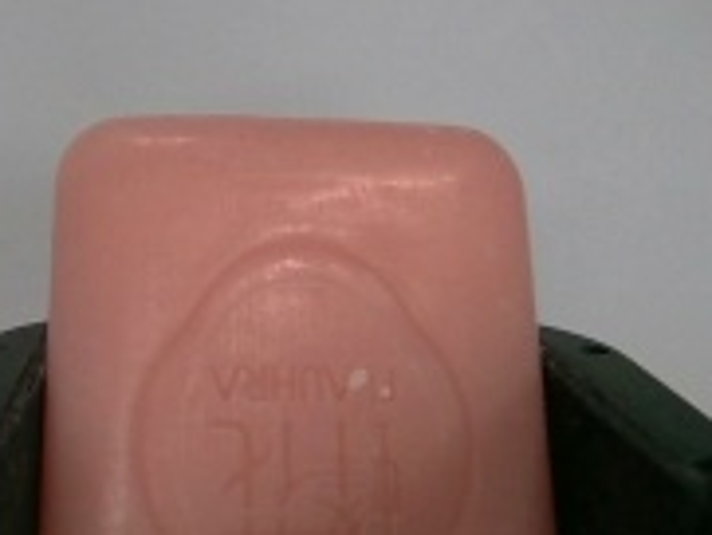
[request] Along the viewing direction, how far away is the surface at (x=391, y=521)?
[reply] Roughly 7.1 cm.
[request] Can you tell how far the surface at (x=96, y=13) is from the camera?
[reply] The depth is 15.6 cm.
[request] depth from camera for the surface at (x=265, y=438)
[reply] The surface at (x=265, y=438) sits about 7.0 cm away.
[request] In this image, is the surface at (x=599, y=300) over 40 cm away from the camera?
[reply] No
